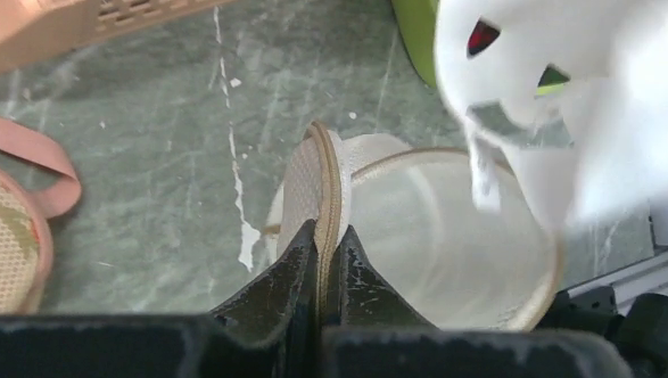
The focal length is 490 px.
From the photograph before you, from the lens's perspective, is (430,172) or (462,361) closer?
(462,361)

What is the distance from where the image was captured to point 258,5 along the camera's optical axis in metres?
0.42

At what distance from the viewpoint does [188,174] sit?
0.38 metres

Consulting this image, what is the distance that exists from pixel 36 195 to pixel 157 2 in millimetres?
149

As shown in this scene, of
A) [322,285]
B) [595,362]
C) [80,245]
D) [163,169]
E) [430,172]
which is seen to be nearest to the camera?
[595,362]

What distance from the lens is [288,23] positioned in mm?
429

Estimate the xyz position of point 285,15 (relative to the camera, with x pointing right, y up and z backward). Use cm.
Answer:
(-4.2, 15.2, -42.8)

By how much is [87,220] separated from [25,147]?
0.199 ft

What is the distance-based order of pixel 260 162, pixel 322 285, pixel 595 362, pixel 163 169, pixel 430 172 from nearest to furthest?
pixel 595 362
pixel 322 285
pixel 430 172
pixel 163 169
pixel 260 162

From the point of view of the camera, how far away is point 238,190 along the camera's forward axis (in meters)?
0.40

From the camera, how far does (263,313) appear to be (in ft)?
0.27

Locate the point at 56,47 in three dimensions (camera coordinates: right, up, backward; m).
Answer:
(-0.180, 0.092, -0.321)

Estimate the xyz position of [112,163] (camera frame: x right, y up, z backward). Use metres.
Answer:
(-0.157, 0.018, -0.354)

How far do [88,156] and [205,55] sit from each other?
0.12m

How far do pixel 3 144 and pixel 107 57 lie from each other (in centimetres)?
9.0

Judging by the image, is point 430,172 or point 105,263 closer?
point 430,172

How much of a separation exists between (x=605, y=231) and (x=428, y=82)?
34.7 centimetres

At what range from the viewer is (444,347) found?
33 mm

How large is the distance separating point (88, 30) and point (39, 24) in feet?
0.18

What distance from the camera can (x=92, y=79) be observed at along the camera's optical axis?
0.35 m

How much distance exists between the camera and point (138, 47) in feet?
1.20

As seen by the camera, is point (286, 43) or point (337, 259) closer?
point (337, 259)

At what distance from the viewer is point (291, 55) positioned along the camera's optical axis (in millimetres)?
428
